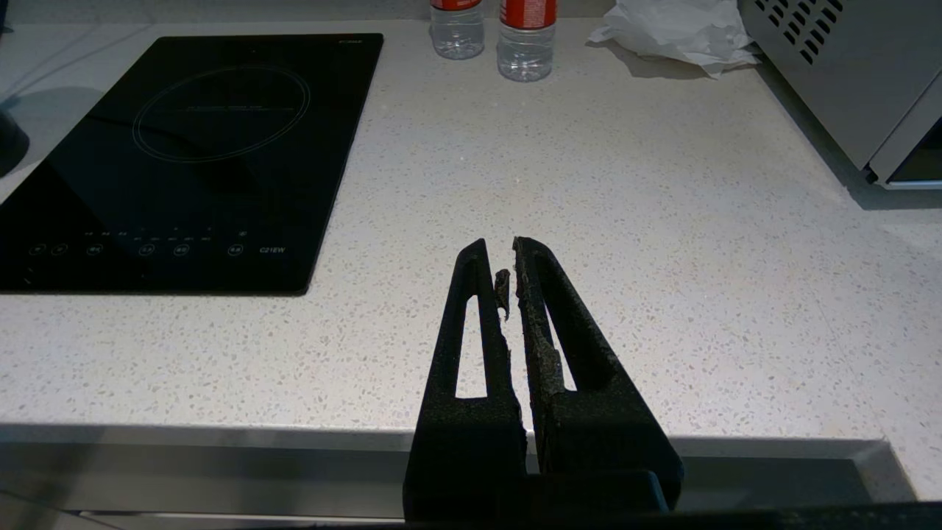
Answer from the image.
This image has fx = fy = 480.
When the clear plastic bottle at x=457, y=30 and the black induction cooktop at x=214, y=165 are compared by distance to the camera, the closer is the black induction cooktop.
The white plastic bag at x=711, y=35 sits 542 mm from the camera.
